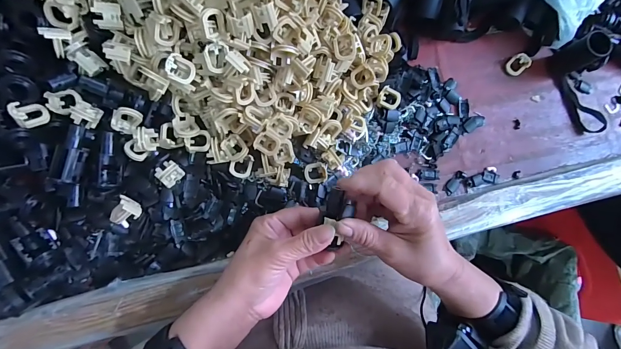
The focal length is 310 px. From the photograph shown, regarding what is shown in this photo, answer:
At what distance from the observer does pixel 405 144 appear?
1.212 feet

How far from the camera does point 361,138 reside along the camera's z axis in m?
0.358

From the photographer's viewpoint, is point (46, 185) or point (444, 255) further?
point (46, 185)

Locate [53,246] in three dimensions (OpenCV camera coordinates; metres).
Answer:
(-0.241, 0.068, 0.301)

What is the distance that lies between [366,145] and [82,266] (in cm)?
31.6

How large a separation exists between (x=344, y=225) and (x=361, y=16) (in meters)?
0.234

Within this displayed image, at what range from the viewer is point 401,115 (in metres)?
0.371

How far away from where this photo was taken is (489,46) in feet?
1.327

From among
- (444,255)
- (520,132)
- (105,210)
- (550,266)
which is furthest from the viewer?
(550,266)

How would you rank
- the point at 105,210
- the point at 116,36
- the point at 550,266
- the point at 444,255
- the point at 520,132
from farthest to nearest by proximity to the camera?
the point at 550,266
the point at 520,132
the point at 105,210
the point at 116,36
the point at 444,255

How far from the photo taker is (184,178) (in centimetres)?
32.0

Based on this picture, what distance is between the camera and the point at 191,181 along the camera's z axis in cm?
31.9

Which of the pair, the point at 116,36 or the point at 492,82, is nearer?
the point at 116,36

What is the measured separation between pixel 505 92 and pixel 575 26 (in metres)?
0.103

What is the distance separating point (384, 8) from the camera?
35.2cm

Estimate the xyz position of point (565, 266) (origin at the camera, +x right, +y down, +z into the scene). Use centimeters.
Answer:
(52.4, 18.9, 63.1)

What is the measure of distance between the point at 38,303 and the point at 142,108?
0.199 meters

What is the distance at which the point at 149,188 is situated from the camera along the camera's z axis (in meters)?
0.316

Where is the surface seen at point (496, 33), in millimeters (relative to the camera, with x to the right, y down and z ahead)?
(246, -187, 411)

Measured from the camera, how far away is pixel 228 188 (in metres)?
0.321

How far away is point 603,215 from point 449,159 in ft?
1.616

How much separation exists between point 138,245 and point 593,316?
968 mm
